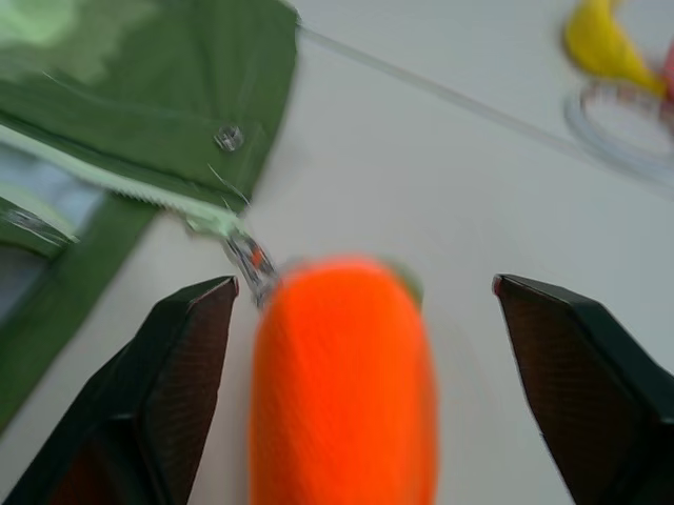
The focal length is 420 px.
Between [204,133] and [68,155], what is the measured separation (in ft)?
0.18

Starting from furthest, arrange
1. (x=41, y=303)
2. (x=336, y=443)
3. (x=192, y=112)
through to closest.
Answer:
(x=192, y=112) > (x=41, y=303) > (x=336, y=443)

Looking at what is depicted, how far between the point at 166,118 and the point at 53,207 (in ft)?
0.20

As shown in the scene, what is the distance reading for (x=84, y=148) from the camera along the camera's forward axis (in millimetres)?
174

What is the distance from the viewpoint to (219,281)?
0.307 feet

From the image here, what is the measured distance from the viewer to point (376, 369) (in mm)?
108

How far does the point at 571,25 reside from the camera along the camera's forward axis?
0.32 meters

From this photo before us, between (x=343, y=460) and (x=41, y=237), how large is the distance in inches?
4.99

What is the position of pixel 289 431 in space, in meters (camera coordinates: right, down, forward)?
(-0.010, 0.042, 0.096)

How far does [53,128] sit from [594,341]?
20.3 centimetres

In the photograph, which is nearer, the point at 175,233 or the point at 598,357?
the point at 598,357

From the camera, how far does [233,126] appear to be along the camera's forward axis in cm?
19.3

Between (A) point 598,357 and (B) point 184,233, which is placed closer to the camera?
(A) point 598,357

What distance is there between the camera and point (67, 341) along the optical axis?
13.9 centimetres

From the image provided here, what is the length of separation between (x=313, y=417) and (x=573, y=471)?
0.170ft

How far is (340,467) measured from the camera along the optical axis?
92 mm

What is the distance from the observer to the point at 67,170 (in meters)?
0.17

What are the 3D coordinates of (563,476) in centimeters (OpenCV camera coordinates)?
(4.2, 4.1, 7.4)

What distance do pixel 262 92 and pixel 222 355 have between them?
16.4cm

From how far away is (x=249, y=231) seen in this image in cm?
18.4

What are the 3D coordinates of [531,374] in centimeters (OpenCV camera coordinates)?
(4.2, 2.6, 8.7)

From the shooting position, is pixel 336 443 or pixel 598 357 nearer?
pixel 598 357

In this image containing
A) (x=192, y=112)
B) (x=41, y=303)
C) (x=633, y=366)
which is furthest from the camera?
(x=192, y=112)
